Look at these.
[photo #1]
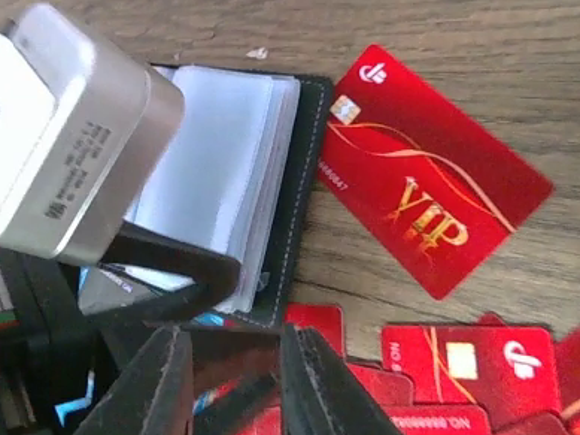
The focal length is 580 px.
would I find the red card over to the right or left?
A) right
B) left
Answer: A) right
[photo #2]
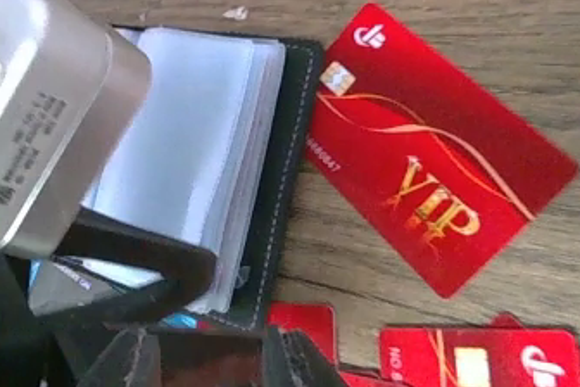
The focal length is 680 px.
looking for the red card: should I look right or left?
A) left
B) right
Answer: B) right
